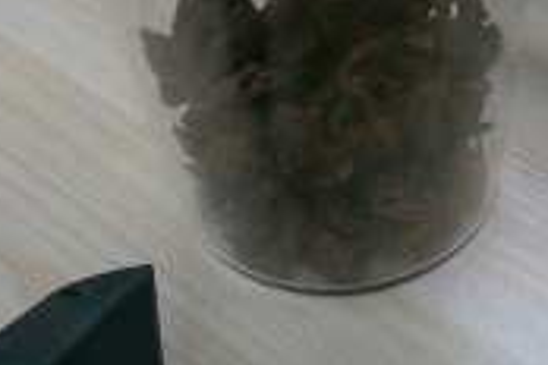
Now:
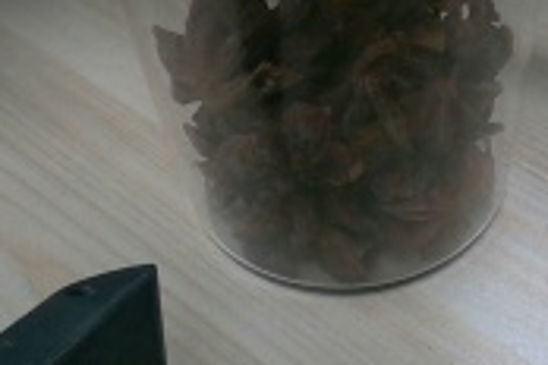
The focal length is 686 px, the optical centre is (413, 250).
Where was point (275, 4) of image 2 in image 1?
[263, 5]
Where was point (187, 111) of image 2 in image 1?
[175, 114]
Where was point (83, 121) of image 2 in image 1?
[73, 123]
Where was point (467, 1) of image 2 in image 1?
[456, 0]
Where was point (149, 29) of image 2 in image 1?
[136, 31]
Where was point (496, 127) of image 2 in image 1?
[486, 126]
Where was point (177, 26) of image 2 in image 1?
[165, 28]
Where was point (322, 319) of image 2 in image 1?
[314, 320]
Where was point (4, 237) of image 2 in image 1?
out of view
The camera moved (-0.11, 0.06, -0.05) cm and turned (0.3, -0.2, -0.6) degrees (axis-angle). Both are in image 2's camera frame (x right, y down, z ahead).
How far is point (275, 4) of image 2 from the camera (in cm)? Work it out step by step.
Same point in image 1: (263, 5)
Lens distortion: small
Corrected for the turn = (263, 5) rotated by (-0.3, 0.2, 0.6) degrees = (268, 8)
Disparity in x = 268 - 275 = -7 px, too small to triangulate
Estimated depth ≈ 8.3 cm
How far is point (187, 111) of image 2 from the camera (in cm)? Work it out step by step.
Same point in image 1: (175, 114)
Lens distortion: small
Corrected for the turn = (175, 114) rotated by (-0.3, 0.2, 0.6) degrees = (179, 115)
Disparity in x = 179 - 187 = -8 px, too small to triangulate
Estimated depth ≈ 10.3 cm
